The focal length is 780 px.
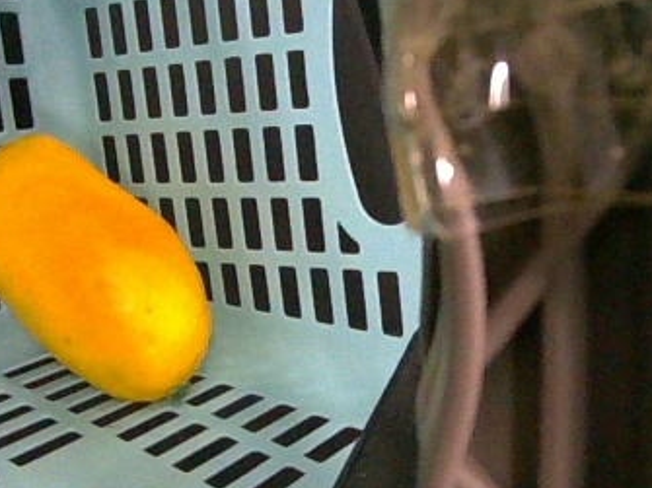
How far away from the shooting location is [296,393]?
30.8cm

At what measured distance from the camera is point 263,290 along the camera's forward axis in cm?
32.4

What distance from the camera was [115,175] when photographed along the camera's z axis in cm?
35.3

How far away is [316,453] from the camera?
27.4 centimetres

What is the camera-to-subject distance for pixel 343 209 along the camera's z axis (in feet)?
0.954

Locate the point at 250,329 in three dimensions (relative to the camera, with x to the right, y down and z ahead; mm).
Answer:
(-31, 35, 330)

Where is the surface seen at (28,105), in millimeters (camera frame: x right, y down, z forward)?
(-128, -60, 340)

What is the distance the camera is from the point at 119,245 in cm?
30.5

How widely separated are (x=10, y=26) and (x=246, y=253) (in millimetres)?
139

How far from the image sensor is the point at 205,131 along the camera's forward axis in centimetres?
31.9

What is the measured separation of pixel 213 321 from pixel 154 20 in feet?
0.421

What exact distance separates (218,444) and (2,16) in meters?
0.199

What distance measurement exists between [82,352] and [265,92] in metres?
0.119

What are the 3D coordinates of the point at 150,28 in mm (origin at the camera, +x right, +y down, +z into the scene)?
(-71, -88, 319)

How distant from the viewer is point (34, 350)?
0.345m

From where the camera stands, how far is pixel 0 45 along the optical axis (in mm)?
330

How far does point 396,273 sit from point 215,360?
0.305 feet

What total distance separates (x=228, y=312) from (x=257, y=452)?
7.6 cm
